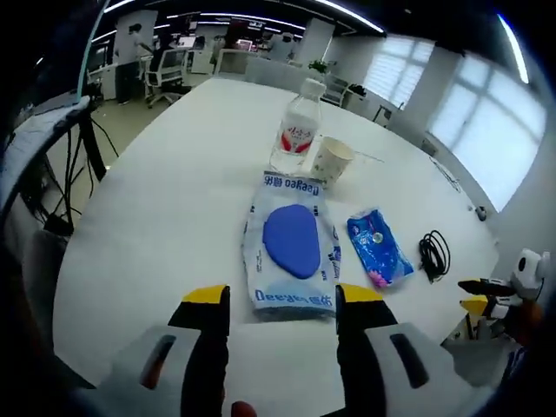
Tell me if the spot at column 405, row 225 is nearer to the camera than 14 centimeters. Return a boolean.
false
